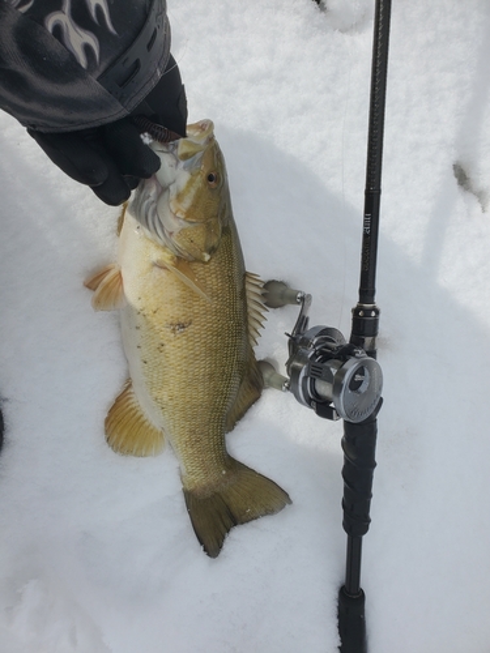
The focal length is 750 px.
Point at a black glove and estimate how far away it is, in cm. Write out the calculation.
Pixel: (118, 144)
Edges: (68, 175), (184, 99)
Span in pixels = sqrt((184 - 68)**2 + (175 - 99)**2) = 139 px
Actual span ~ 10.9 cm
Distance = focal length * actual span / span in pixels = 750 * 10.9 / 139 = 58.8 cm
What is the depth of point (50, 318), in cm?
75.6
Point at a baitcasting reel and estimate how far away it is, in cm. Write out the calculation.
Pixel: (323, 365)
Edges: (264, 286), (366, 418)
Span in pixels = sqrt((366 - 264)**2 + (418 - 286)**2) = 167 px
Actual span ~ 14.9 cm
Distance = focal length * actual span / span in pixels = 750 * 14.9 / 167 = 66.9 cm
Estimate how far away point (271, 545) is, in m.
0.80
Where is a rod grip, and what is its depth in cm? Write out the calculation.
Pixel: (358, 473)
Edges: (354, 536), (380, 400)
Span in pixels = sqrt((380 - 354)**2 + (536 - 400)**2) = 138 px
Actual span ~ 13.3 cm
Distance = focal length * actual span / span in pixels = 750 * 13.3 / 138 = 72.3 cm
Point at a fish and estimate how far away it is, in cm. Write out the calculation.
Pixel: (187, 336)
Edges: (167, 144), (211, 555)
Span in pixels = sqrt((211 - 167)**2 + (555 - 144)**2) = 413 px
Actual span ~ 38.7 cm
Distance = focal length * actual span / span in pixels = 750 * 38.7 / 413 = 70.3 cm
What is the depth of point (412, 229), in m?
0.86
